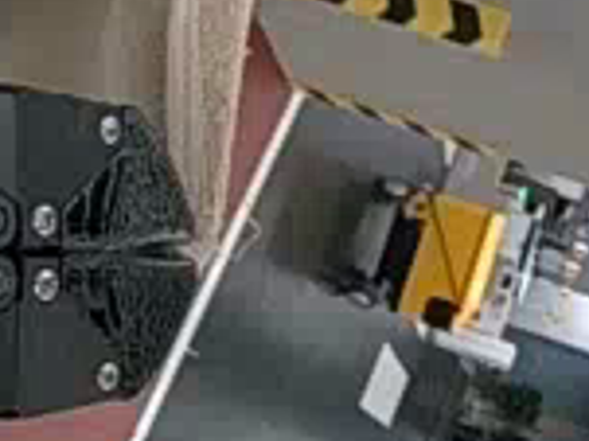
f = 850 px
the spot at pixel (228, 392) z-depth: 3.50 m
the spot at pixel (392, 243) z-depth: 4.76 m
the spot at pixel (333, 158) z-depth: 3.62 m
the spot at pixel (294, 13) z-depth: 2.51 m
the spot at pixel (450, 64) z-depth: 2.36 m
